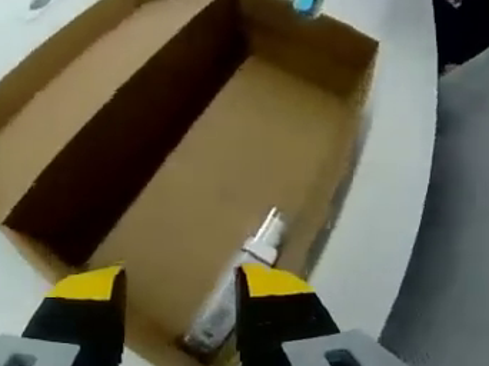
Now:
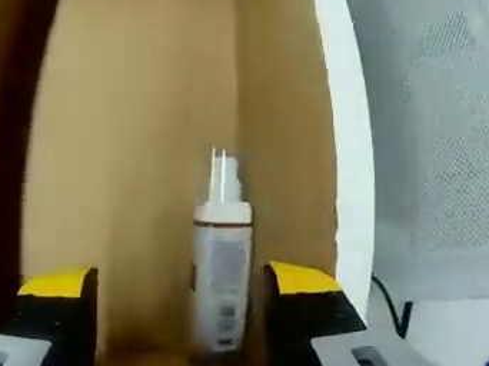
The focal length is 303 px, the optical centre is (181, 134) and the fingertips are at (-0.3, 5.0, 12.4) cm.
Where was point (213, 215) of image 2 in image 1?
[251, 246]
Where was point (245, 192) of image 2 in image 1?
[280, 245]
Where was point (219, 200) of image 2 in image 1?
[261, 241]
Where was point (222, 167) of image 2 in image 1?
[272, 223]
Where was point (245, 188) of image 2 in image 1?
[282, 242]
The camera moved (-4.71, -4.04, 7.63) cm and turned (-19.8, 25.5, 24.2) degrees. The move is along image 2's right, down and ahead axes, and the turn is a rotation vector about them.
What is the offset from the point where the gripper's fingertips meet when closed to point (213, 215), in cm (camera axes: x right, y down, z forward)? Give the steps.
In image 1: (251, 246)
Lens distortion: small
Without the rotation = (251, 246) rotated by (19.8, -25.5, -24.2) degrees = (132, 129)
Disparity in y = 129 - 215 = -86 px
Pixels from centre = 129 - 134 = -5 px
Depth = (focal length * move down - pixels from centre * move ahead) / disparity = (303 * (-4.04) - (-5) * 7.63) / (-86) = (-1224.12 - (-38.15)) / (-86) = -1185.97 / (-86) = 13.8 cm
Right of the camera = (x - centre x) * depth / focal length = (213 - 181) * 13.8 / 303 = 1.5 cm
Down from the camera = (y - centre y) * depth / focal length = (215 - 134) * 13.8 / 303 = 3.7 cm
Offset = (right, down, depth) - fingertips = (1.5, 3.7, 13.8) - (-0.3, 5.0, 12.4) = (1.8, -1.3, 1.4) cm
Would the fingertips close on that exact spot? maybe
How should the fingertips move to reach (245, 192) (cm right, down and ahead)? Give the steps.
In image 1: (280, 245)
Lens distortion: too large to triangulate
Estimated depth: about 16.7 cm
Right of the camera = (x - centre x) * depth / focal length = (245 - 181) * 16.7 / 303 = 3.5 cm
Down from the camera = (y - centre y) * depth / focal length = (192 - 134) * 16.7 / 303 = 3.2 cm
Offset = (right, down, depth) - fingertips = (3.5, 3.2, 16.7) - (-0.3, 5.0, 12.4) = (3.8, -1.8, 4.3) cm
Would the fingertips close on that exact spot? no
